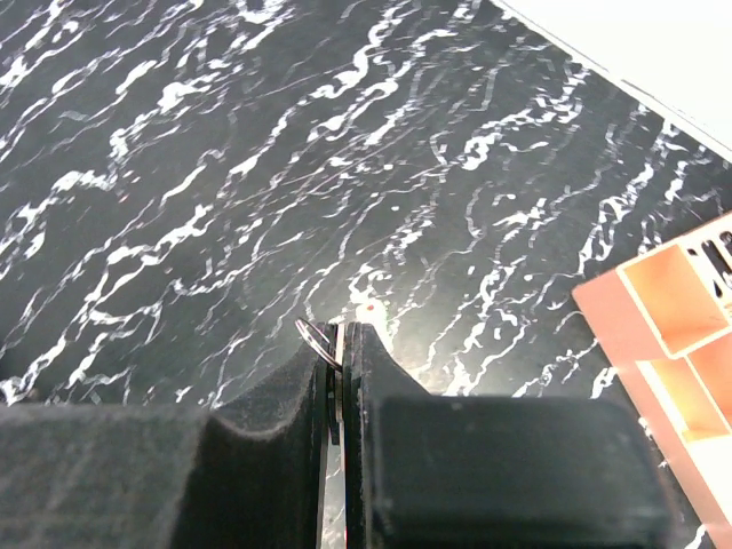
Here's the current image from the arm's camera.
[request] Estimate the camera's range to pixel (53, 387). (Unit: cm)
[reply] 43.0 cm
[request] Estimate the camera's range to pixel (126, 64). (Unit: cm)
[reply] 51.7 cm
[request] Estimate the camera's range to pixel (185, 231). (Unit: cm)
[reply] 46.9 cm
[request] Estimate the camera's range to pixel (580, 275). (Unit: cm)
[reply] 46.2 cm
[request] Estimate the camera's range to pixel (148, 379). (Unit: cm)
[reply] 43.3 cm
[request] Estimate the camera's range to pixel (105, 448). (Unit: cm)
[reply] 3.3 cm
